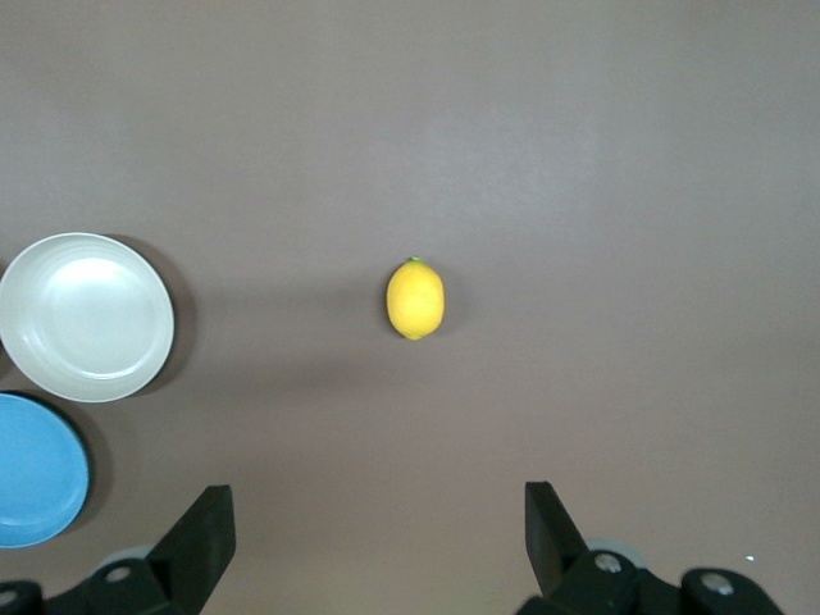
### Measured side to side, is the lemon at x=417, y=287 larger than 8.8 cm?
nope

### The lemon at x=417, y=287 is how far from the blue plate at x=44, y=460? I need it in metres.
~0.508 m

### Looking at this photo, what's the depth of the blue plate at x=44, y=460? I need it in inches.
~23.7 in

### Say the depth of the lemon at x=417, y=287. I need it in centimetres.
~52.8 cm

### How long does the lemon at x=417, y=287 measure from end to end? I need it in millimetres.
~92 mm

